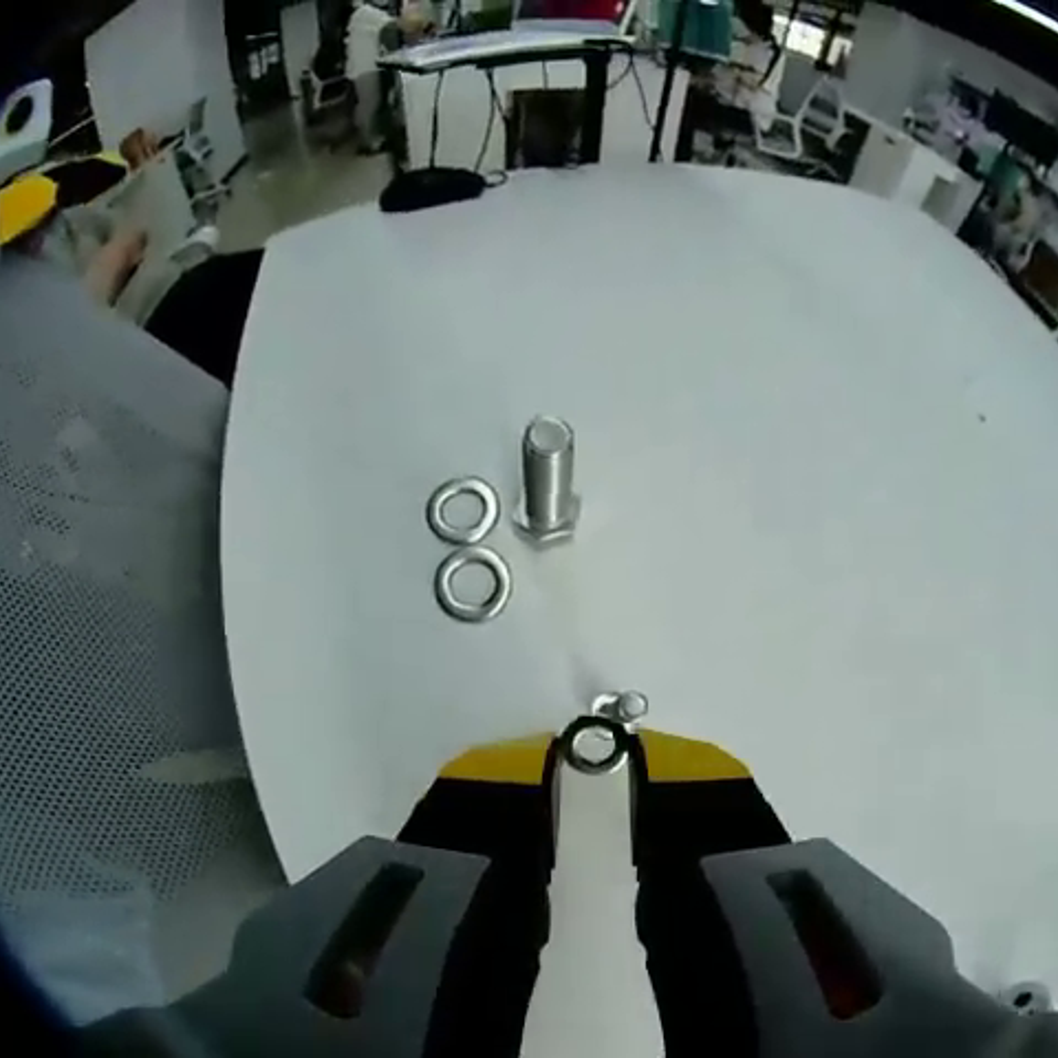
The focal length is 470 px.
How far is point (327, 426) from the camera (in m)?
0.245
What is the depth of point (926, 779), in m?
0.170
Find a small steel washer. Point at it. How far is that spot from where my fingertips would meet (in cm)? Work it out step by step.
Where the fingertips would meet: at (613, 720), depth ~ 12.8 cm
Small steel washer: at (461, 486), depth ~ 22.9 cm
Ahead = object depth - fingertip depth = 22.9 - 12.8 = 10.1 cm
Right of the fingertips ~ -6.8 cm
Down from the fingertips ~ -7.8 cm
Straight-line distance = sqrt(ahead**2 + right**2 + down**2) = sqrt(10.1**2 + (-6.8)**2 + (-7.8)**2) = 14.5 cm
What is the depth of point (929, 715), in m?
0.187
